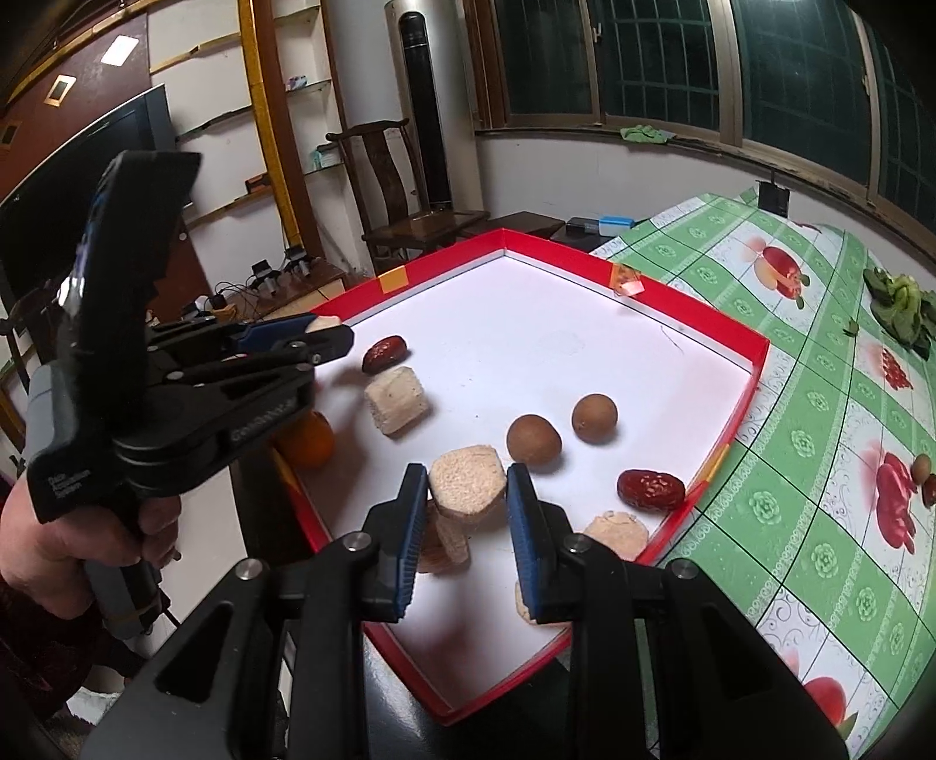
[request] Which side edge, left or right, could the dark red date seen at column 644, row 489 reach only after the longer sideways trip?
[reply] Left.
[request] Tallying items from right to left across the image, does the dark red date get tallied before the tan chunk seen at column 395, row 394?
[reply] Yes.
